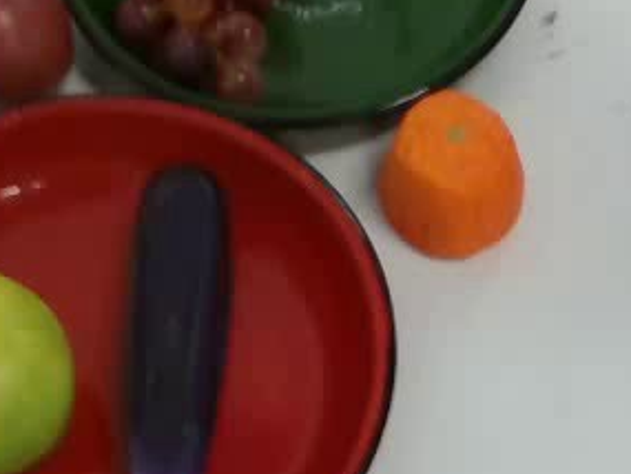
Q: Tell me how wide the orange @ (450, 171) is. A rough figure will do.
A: 6 cm
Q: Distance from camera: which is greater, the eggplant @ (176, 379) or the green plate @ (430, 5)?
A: The green plate
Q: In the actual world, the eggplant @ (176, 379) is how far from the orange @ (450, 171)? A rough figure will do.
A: 14 cm
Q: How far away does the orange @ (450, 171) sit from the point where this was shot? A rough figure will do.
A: 54 cm
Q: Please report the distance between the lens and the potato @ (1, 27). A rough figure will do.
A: 56 cm
